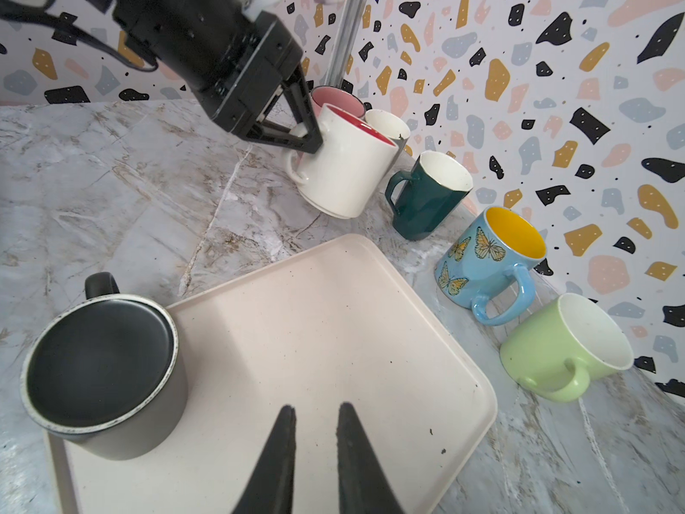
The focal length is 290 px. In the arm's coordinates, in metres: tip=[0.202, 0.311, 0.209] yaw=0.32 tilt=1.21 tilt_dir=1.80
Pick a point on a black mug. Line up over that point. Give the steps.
Black mug: at (104, 369)
Spot straight below the gripper: (255, 486)
Gap right in the image ≈ -0.105 m
Gap up in the image ≈ 0.043 m
Image right, in the arm's axes = (cos(yaw), sin(yaw)) = (cos(0.32), sin(0.32)) = (0.949, 0.315)
Image up, in the arm's axes = (-sin(yaw), cos(yaw)) = (-0.315, 0.949)
Move = gap right × image right + gap up × image up = -0.105 × (0.949, 0.315) + 0.043 × (-0.315, 0.949) = (-0.113, 0.008) m
Goal = tip + move = (0.202, 0.311) + (-0.113, 0.008) = (0.089, 0.319) m
Length of the move = √((-0.113)² + 0.008²) = 0.113 m
Lined up before moving (within 0.02 m)? 0.113 ≥ 0.02, so no
